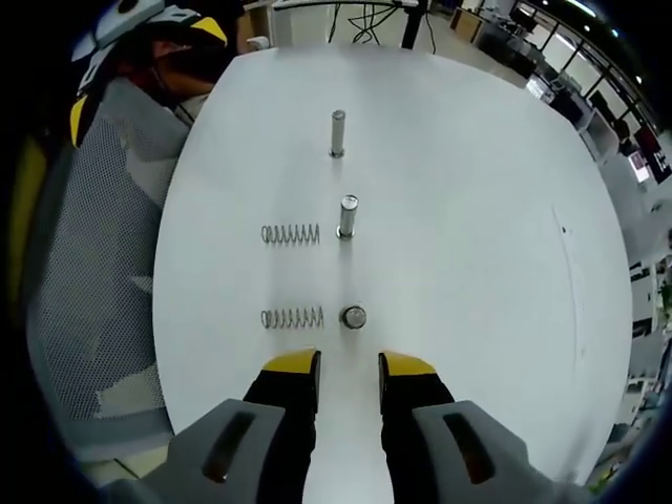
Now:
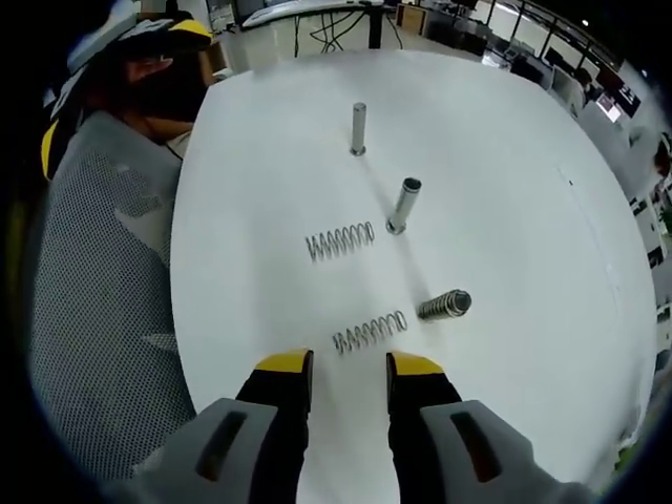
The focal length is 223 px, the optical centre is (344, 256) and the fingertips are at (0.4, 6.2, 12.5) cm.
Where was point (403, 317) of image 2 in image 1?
[322, 314]
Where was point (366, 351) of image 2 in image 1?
[288, 332]
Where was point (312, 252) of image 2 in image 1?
[266, 240]
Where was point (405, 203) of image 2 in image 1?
[345, 218]
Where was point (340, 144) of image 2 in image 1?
[324, 142]
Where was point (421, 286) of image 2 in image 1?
[352, 292]
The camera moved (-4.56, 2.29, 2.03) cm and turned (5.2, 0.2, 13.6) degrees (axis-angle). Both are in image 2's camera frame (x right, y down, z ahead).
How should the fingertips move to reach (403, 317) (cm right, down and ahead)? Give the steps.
Same point in image 1: (322, 314)
Lens distortion: small
Without the rotation = (322, 314) rotated by (-5.2, -0.2, -13.6) degrees = (338, 340)
Disparity in x = 338 - 403 = -65 px
Pixels from centre = 338 - 344 = -6 px
Depth = (focal length * move right - pixels from centre * move ahead) / disparity = (223 * (-4.56) - (-6) * 2.03) / (-65) = (-1016.88 - (-12.18)) / (-65) = -1004.7 / (-65) = 15.5 cm
Right of the camera ~ 4.3 cm
Down from the camera ~ 4.5 cm
Offset = (right, down, depth) - fingertips = (4.3, 4.5, 15.5) - (0.4, 6.2, 12.5) = (3.9, -1.7, 3.0) cm
Is that point where the fingertips would close? no
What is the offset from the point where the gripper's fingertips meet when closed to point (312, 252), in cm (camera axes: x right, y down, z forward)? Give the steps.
Same point in image 1: (266, 240)
Lens distortion: too large to triangulate
Depth by eye ~ 17.6 cm
Right of the camera = (x - centre x) * depth / focal length = (312 - 344) * 17.6 / 223 = -2.5 cm
Down from the camera = (y - centre y) * depth / focal length = (252 - 256) * 17.6 / 223 = -0.3 cm
Offset = (right, down, depth) - fingertips = (-2.5, -0.3, 17.6) - (0.4, 6.2, 12.5) = (-2.9, -6.5, 5.1) cm
Is that point where the fingertips would close? no
